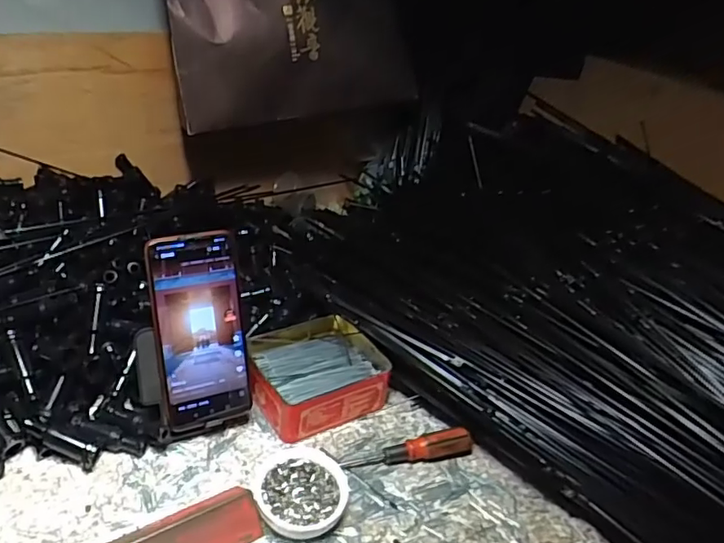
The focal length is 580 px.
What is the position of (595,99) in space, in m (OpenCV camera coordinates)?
(0.298, -0.223, 0.800)

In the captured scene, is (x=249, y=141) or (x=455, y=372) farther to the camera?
(x=249, y=141)

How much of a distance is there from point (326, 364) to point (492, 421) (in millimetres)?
168

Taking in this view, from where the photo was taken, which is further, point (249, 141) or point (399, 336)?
point (249, 141)

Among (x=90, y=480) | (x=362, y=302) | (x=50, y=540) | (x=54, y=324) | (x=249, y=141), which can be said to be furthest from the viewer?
(x=249, y=141)

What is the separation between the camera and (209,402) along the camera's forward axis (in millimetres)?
505

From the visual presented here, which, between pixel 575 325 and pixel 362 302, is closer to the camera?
pixel 575 325

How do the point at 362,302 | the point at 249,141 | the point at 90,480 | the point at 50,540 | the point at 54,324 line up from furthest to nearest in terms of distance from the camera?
the point at 249,141
the point at 362,302
the point at 54,324
the point at 90,480
the point at 50,540

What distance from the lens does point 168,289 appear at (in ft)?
1.547

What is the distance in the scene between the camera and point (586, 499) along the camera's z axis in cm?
48.3

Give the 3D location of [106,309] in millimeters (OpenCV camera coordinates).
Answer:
(-243, 36, 532)

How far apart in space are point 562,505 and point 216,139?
0.775 m

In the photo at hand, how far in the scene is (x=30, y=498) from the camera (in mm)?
435

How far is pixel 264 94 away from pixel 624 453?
0.490 m

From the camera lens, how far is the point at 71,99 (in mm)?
617

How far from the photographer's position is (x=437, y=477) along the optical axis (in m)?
0.522

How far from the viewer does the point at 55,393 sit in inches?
19.05

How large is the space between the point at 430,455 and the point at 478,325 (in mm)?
126

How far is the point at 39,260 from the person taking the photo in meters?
0.565

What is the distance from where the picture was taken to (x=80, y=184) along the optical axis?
625 millimetres

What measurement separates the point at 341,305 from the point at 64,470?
29.7 cm

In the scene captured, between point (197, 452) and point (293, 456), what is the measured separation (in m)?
0.087

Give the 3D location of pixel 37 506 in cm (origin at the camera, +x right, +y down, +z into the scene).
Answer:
(-25.4, 18.5, 43.0)
